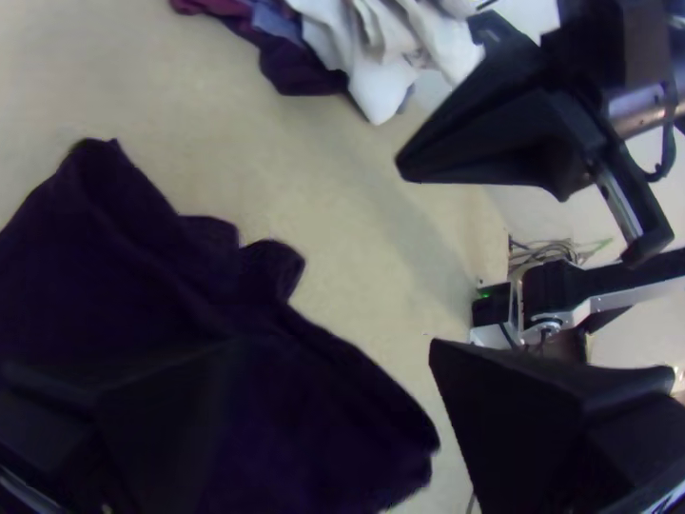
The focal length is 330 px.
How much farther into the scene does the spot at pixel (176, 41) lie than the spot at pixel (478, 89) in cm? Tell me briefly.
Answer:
Just about 8.6cm.
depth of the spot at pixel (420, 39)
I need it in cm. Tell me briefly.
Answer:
Looks like 27.1cm.
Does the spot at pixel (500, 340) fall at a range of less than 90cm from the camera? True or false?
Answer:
true
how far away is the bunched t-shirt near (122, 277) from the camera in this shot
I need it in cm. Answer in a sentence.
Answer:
I'd estimate 13.5cm.
